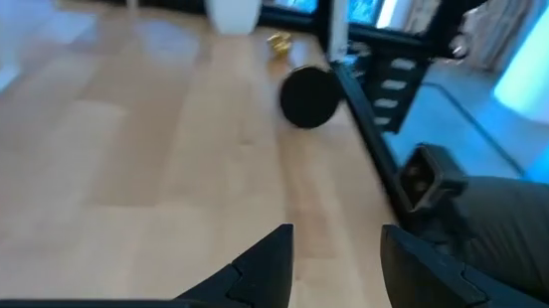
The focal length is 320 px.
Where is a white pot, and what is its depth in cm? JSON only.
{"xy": [234, 14], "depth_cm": 47.4}
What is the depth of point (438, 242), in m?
0.255
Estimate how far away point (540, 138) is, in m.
2.588
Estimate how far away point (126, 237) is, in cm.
20.6
